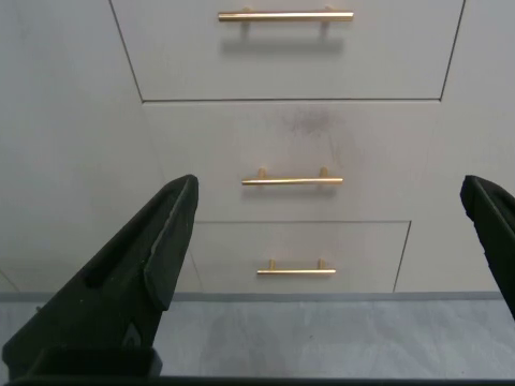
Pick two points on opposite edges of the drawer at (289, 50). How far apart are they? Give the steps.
Actual span ~ 41.5 cm
Opposite edges: (127, 50), (451, 50)
Span in pixels = 451 - 127 = 324 px
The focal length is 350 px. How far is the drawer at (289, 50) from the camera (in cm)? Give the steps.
Depth = focal length * actual span / span in pixels = 350 * 41.5 / 324 = 44.8 cm
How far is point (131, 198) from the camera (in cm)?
61.1
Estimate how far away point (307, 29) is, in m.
0.433
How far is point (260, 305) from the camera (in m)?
0.826
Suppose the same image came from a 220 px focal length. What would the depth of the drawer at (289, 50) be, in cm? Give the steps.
Depth = focal length * actual span / span in pixels = 220 * 41.5 / 324 = 28.2 cm
